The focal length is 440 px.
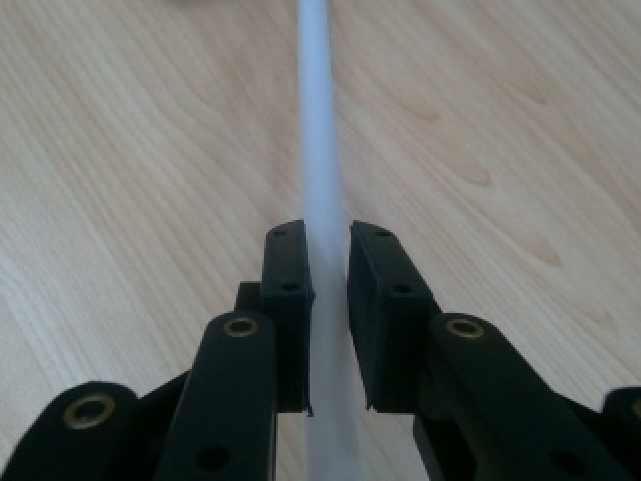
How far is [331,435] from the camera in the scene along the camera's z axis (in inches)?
3.53

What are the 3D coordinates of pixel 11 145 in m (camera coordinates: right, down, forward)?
(-0.139, -0.043, 0.183)

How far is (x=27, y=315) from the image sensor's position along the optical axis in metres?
0.163

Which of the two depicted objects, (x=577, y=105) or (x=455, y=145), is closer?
(x=455, y=145)

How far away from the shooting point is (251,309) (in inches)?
3.20

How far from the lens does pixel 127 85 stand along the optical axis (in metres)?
0.203

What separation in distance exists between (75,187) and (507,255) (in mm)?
200

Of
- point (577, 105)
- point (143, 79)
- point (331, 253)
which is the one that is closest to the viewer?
point (331, 253)

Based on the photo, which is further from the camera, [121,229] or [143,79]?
[143,79]

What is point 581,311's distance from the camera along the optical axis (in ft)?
0.692

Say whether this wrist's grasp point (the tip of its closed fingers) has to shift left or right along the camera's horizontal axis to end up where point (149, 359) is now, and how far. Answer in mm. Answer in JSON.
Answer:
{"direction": "left", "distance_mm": 67}

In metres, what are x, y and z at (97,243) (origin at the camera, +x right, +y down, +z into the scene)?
(-0.095, 0.001, 0.177)

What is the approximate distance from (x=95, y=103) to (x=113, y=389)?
0.593ft

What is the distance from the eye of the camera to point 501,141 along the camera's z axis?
23.4 cm

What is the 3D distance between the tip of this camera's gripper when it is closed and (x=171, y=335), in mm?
90

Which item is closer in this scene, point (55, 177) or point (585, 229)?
point (55, 177)

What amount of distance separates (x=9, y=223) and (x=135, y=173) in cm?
5.6

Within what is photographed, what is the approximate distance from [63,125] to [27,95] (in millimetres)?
24

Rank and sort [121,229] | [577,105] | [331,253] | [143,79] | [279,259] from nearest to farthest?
[279,259], [331,253], [121,229], [143,79], [577,105]

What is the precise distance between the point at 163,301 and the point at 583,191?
21.3cm

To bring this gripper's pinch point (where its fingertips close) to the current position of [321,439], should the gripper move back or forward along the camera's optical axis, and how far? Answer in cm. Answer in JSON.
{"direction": "back", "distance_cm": 2.3}

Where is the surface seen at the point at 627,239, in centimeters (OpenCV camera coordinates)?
(15.2, 0.0, 22.9)

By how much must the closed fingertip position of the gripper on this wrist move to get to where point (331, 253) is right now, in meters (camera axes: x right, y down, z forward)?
(0.004, -0.003, 0.005)

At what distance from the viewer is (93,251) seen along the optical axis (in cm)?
17.6

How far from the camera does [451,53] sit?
9.75 inches

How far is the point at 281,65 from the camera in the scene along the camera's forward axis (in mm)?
224

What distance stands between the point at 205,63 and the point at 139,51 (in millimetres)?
33
